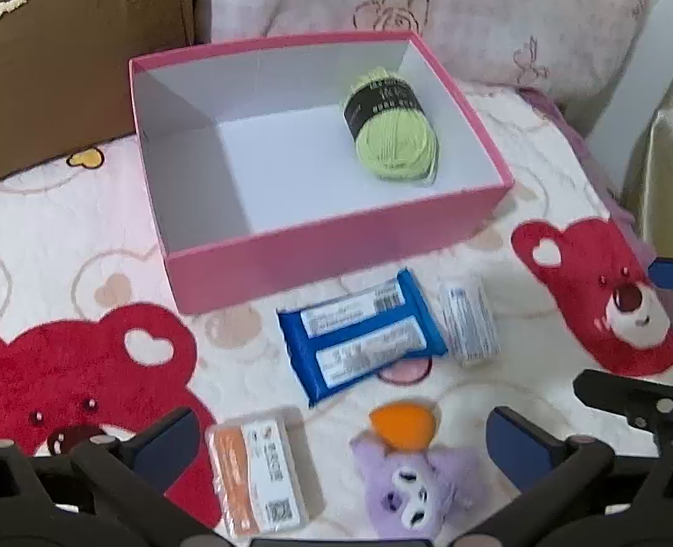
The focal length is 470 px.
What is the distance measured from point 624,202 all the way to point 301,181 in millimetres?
665

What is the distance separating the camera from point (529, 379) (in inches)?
16.31

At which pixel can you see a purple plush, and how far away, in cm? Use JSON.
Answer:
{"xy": [414, 493], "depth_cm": 31.8}

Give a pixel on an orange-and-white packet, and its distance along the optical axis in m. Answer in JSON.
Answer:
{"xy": [265, 481], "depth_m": 0.309}

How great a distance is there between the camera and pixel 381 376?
395mm

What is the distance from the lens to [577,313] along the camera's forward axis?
0.456 m

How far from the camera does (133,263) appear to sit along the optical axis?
1.285 ft

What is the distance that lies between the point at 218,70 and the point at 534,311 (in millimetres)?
393

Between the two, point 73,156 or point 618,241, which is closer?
point 73,156

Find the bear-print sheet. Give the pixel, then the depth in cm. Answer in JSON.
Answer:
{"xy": [22, 293], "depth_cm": 35.4}

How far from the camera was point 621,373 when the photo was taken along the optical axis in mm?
433

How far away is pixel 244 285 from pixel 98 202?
182 mm

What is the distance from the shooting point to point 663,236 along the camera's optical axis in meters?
0.718

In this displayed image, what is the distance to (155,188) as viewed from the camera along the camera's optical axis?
425mm

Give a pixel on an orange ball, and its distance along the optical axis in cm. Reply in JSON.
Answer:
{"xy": [401, 424], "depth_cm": 35.1}

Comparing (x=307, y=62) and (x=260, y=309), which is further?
(x=307, y=62)

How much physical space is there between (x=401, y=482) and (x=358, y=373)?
9.6cm

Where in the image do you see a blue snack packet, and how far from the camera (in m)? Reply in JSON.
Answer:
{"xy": [364, 343], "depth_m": 0.388}

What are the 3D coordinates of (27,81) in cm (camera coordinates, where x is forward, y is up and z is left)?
(32.3, 17.7, 27.5)

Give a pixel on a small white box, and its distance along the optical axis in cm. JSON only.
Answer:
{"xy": [467, 325], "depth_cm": 40.9}

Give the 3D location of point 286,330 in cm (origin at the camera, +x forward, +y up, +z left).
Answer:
(38.5, -4.7, 4.2)

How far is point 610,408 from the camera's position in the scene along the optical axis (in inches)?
6.53

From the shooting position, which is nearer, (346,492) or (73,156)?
(346,492)
